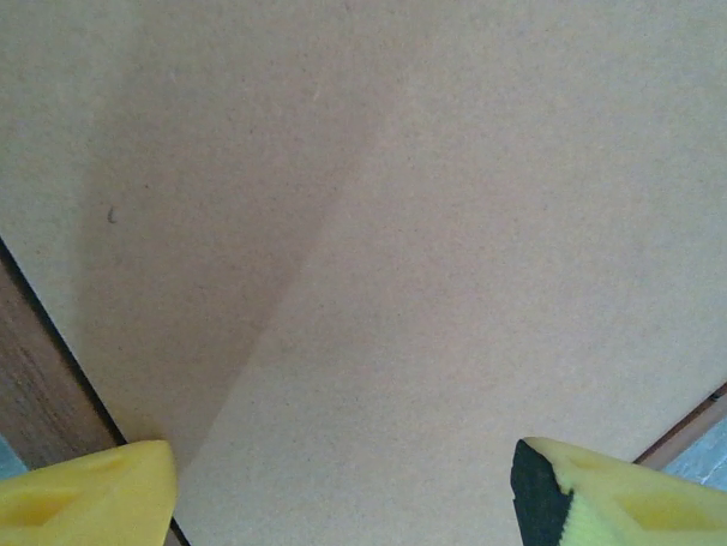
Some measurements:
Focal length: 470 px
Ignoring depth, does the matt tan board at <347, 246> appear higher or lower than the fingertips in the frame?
higher

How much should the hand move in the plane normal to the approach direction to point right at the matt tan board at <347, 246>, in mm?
1 mm to the right, 35 mm up

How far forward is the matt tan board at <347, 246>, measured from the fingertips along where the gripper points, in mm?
28 mm

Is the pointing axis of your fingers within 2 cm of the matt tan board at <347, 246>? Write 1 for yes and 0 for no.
0

